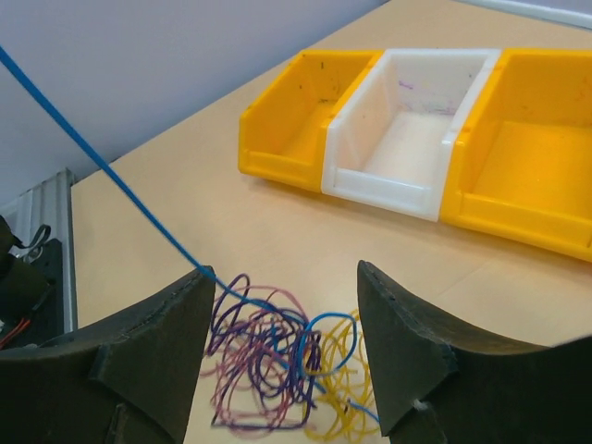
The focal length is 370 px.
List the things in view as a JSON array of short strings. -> ["black gripper fingers", "yellow bins", "white bin", "blue strand", "purple strands", "pink strands", "yellow strands", "tabletop"]
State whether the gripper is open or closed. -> Open
how far away is the yellow bin at (305, 102) from the camera in this shot
[metres] -> It's roughly 0.493 m from the lens.
Distance from the point at (460, 37) to the yellow bin at (305, 102), in metres? -> 0.250 m
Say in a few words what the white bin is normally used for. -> Holding or sorting small items
